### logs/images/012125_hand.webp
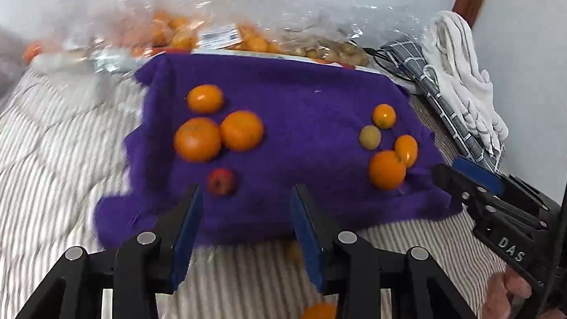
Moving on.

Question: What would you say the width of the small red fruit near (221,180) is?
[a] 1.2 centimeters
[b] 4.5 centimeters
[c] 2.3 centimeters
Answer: [c]

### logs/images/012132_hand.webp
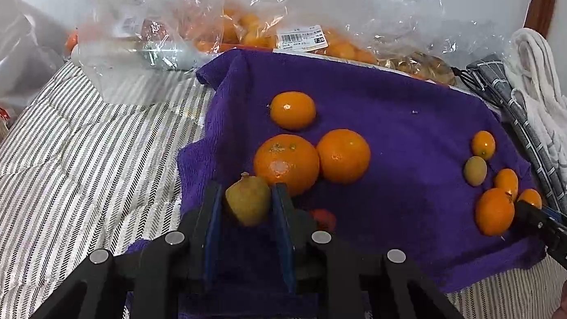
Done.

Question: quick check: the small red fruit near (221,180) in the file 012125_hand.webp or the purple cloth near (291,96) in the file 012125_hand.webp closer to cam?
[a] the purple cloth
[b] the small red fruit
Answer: [b]

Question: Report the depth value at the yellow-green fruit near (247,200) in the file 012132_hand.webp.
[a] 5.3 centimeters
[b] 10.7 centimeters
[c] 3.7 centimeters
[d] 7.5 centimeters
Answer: [b]

